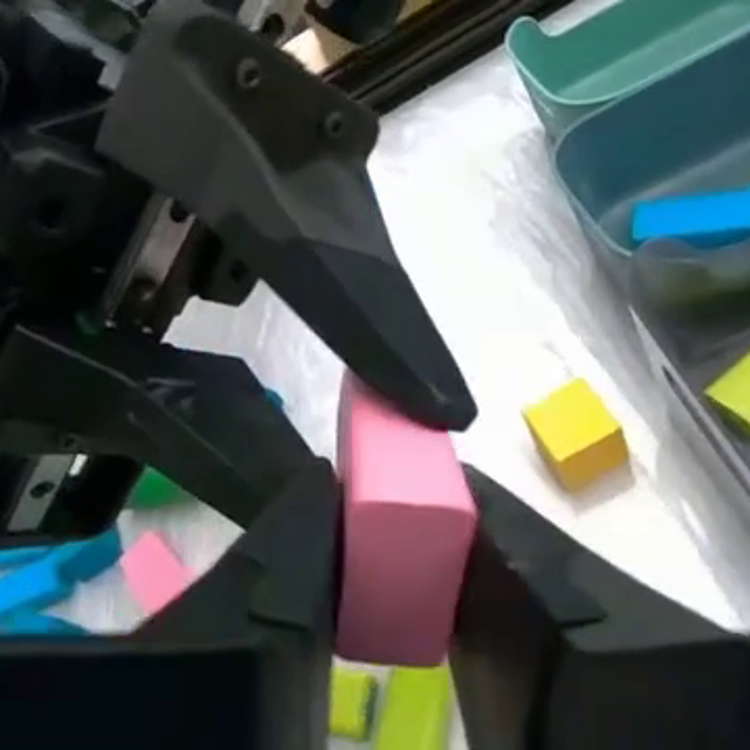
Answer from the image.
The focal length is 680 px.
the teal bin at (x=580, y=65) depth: 420 mm
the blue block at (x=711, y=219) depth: 317 mm
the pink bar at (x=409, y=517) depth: 82 mm
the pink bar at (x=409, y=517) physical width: 16 mm
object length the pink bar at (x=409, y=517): 34 mm
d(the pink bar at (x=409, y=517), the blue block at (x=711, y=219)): 307 mm
